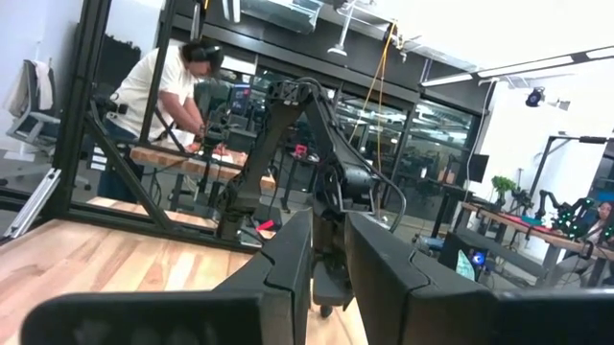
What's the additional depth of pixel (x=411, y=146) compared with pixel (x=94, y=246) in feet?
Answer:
~13.9 feet.
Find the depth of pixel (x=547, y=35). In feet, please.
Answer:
~10.6 feet.
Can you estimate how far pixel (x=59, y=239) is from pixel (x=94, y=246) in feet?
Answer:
~0.2 feet.
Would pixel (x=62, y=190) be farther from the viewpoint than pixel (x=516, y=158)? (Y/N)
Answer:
N.
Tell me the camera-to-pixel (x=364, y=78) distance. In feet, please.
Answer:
~15.4 feet.
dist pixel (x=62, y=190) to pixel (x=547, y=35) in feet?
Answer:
~13.9 feet.
